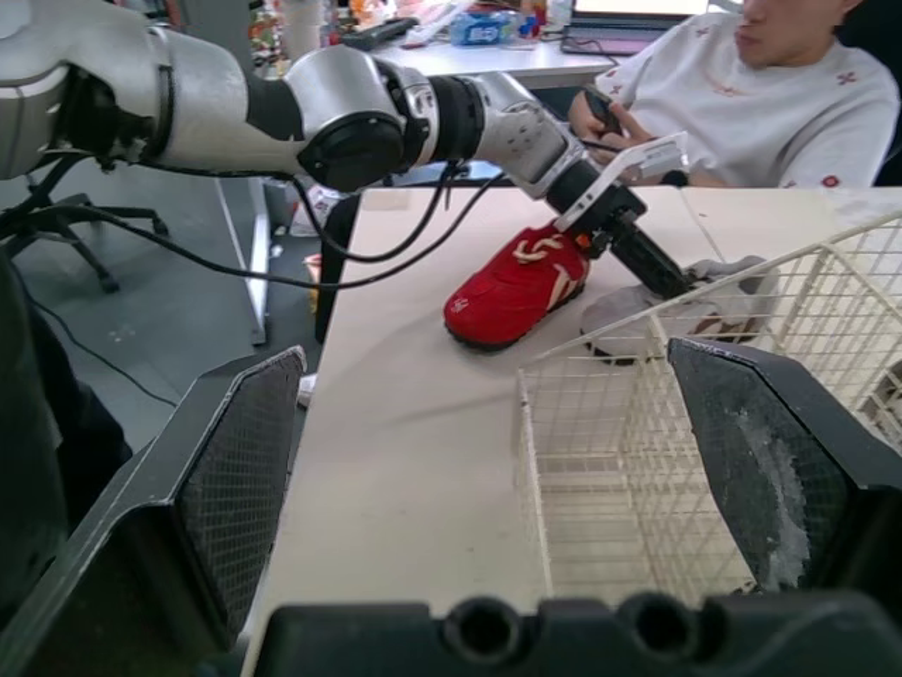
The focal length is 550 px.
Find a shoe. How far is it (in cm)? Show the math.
Pixel: (540, 271)
Edge pixels: (453, 336), (575, 244)
Size in pixels = sqrt((575 - 453)^2 + (336 - 244)^2) = 153 px
Real size ≈ 13.0 cm
Depth = focal length * real size / size in pixels = 550 * 13.0 / 153 = 46.7 cm
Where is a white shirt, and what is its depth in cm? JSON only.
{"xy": [806, 126], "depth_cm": 82.4}
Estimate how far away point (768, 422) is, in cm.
7.2
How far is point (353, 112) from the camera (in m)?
0.32
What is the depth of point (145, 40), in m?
0.27
